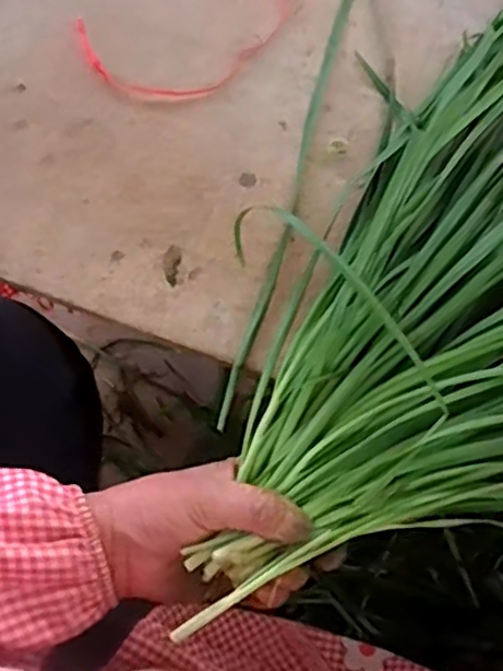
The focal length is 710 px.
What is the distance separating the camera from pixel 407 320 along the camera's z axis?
14.98 inches

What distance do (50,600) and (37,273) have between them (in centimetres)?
19.9

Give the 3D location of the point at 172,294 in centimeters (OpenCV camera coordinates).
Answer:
(-4.9, -2.5, 44.0)

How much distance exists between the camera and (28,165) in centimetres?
45.9

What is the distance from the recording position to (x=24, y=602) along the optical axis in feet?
1.08

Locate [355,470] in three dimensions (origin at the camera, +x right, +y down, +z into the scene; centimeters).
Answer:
(5.1, 6.7, 35.1)

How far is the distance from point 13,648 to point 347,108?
38.1 centimetres

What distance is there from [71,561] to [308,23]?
389mm

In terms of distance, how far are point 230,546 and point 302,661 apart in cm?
21.3

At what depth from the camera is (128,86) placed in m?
0.48

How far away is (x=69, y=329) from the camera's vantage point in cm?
81.9

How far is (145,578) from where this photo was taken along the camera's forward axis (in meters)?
0.36

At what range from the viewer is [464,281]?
390mm

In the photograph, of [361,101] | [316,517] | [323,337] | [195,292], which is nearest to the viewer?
[316,517]

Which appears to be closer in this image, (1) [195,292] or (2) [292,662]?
(1) [195,292]

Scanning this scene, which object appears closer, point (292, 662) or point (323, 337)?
point (323, 337)

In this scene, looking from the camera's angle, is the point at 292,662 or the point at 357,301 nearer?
the point at 357,301

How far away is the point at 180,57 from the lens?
0.49m

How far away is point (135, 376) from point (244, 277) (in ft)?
1.32

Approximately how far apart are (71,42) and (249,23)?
0.12 m

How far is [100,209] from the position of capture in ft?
1.49

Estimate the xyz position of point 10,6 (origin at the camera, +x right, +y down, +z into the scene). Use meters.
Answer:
(-0.168, -0.228, 0.492)

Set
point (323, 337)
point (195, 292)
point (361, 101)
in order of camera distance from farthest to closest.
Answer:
point (361, 101)
point (195, 292)
point (323, 337)
